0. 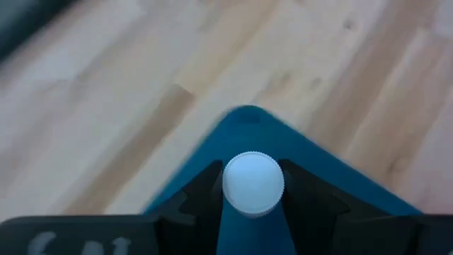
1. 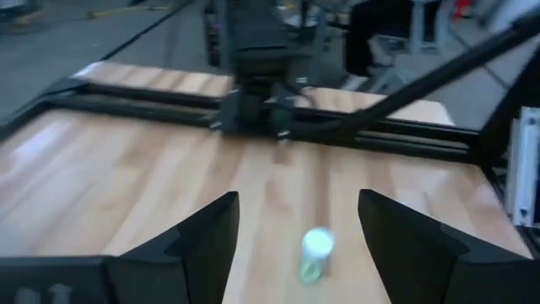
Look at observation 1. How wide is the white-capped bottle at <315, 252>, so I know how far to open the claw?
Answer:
My estimate is 25 millimetres.
